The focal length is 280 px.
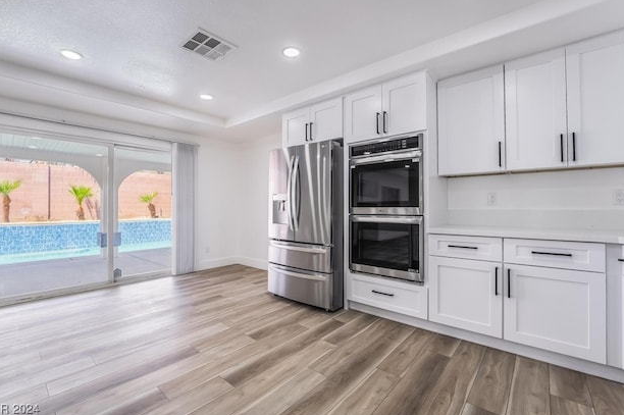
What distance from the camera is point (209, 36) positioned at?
2.31 meters

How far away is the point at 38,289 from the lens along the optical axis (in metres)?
3.49

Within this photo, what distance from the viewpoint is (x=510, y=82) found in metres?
2.47

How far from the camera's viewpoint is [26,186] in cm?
343

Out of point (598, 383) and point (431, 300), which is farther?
point (431, 300)

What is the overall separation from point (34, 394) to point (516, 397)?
9.60ft

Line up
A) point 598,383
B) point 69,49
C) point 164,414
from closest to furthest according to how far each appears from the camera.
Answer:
point 164,414 → point 598,383 → point 69,49

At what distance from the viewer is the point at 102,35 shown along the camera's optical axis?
2.27 metres

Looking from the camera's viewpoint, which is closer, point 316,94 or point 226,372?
point 226,372

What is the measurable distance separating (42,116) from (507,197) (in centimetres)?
537

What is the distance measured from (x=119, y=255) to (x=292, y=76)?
3658 millimetres

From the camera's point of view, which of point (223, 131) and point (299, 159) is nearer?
point (299, 159)

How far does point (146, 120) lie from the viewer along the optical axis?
13.5 feet

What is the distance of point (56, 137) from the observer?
3.60 meters

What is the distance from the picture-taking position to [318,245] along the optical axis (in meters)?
3.15

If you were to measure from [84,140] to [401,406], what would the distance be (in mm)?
4759

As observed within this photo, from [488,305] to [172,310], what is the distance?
3.08 m

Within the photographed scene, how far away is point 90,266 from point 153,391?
3163 mm

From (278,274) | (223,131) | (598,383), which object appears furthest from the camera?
(223,131)

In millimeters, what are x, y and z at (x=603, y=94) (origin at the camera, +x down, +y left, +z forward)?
(-841, -2160, 2102)

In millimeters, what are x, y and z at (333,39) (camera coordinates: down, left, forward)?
(-1441, -186, 2384)

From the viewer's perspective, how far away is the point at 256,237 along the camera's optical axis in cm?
528

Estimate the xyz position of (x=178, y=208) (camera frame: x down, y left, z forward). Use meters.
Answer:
(0.02, 2.24, 4.67)
